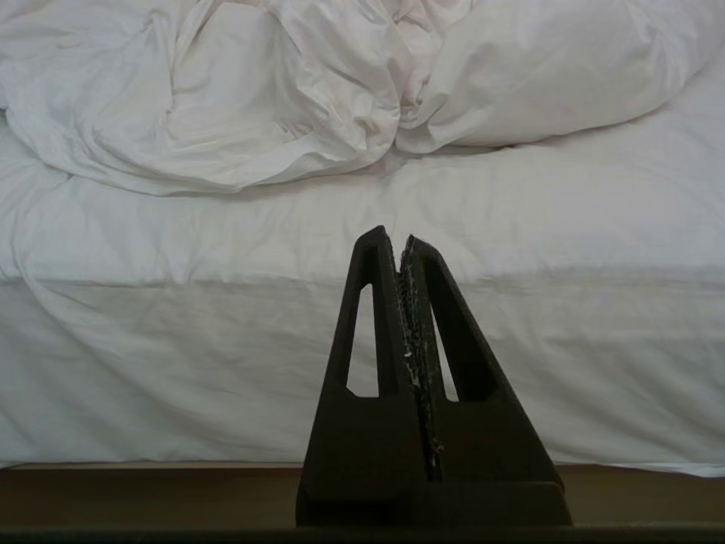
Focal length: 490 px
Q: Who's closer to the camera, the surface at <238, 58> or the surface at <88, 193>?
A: surface at <88, 193>
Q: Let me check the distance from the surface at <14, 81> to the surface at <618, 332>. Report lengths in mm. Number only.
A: 664
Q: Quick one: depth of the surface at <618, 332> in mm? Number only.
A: 390
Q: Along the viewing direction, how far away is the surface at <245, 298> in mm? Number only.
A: 388
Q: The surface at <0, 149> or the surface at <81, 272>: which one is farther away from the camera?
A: surface at <0, 149>
